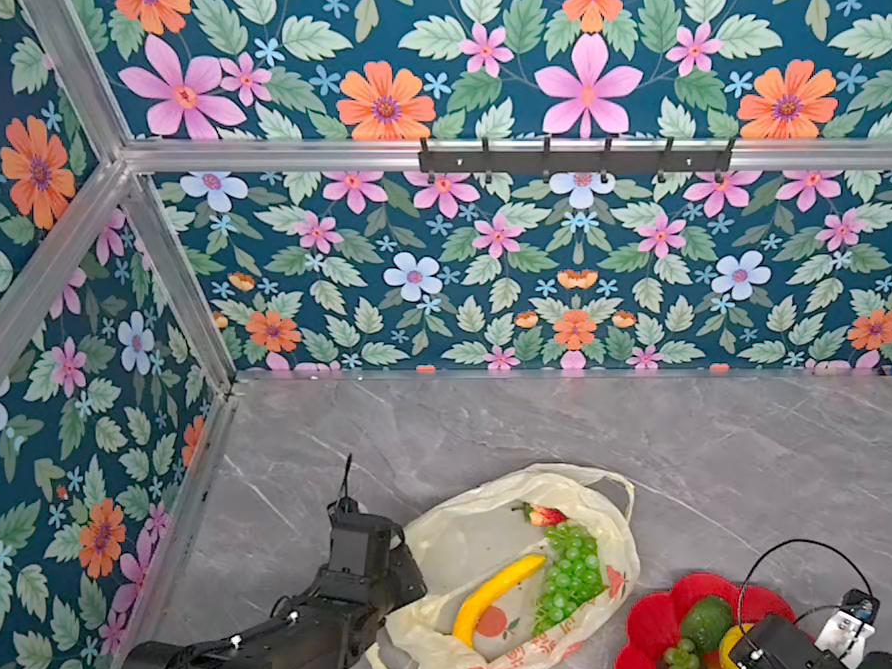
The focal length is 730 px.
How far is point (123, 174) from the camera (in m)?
0.94
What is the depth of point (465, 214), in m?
1.04
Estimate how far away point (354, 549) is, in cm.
74.3
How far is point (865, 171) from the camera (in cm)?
99.2
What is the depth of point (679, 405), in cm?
119.9
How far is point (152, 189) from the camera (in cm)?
100.0
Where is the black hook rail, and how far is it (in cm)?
(671, 162), 93.0 cm
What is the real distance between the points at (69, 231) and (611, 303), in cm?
73.1
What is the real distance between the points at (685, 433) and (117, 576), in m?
0.84
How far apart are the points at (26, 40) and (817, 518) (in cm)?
114.0
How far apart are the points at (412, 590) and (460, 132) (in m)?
0.58
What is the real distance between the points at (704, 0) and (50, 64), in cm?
75.0
